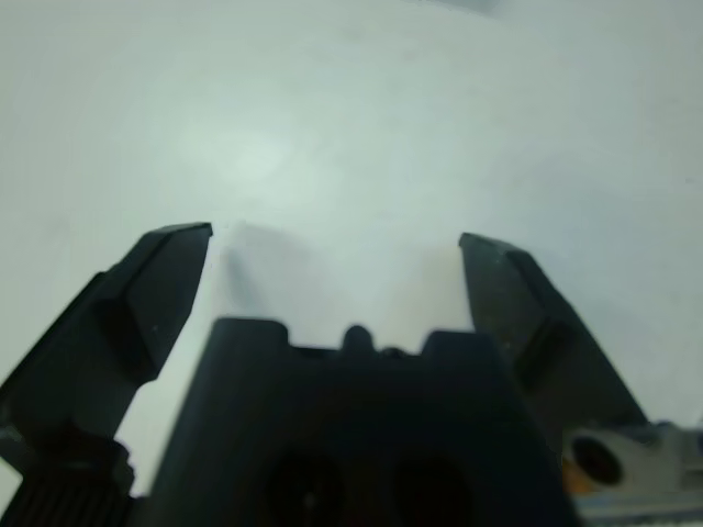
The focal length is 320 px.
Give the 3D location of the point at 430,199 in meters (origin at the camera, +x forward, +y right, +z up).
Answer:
(0.122, 0.037, 0.025)

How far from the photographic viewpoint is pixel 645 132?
0.12 metres

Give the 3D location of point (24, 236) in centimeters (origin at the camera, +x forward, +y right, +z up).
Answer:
(12.8, -12.4, 1.2)

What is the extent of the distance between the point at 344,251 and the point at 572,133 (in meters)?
0.10

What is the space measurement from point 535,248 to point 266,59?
12.8 centimetres

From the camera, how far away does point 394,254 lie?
12.1 centimetres

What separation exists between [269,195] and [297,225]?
0.02 metres

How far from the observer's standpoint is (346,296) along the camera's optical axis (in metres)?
0.12

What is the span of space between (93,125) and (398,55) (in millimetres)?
127

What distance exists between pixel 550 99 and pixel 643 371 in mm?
105

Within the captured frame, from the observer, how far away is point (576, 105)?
12.4 centimetres

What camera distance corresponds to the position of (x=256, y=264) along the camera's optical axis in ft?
0.40

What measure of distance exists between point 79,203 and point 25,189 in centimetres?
2.5

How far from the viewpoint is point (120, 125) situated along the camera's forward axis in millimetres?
131

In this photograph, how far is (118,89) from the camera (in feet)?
0.44

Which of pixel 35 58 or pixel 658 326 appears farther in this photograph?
pixel 35 58

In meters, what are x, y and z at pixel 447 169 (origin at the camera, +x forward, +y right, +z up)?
(0.123, 0.044, 0.036)

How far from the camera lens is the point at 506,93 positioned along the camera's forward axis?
12.6 cm

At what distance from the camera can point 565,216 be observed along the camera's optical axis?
11.9 centimetres
